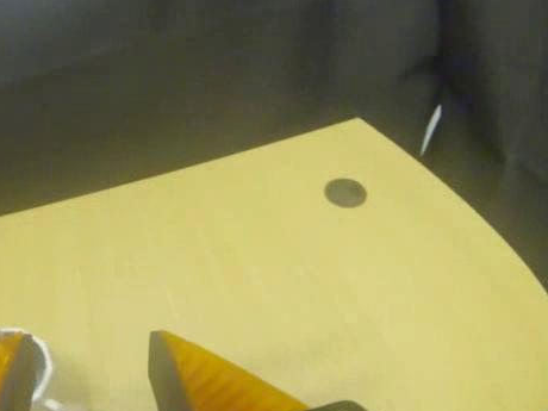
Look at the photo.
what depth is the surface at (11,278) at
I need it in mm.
350 millimetres
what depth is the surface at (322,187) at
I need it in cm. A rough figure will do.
52 centimetres
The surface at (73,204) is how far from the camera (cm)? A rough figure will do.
46 centimetres
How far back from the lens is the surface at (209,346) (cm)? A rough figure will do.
33 centimetres
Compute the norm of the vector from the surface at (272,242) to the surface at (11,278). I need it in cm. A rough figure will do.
30 centimetres
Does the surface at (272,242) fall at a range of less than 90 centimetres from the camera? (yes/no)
yes
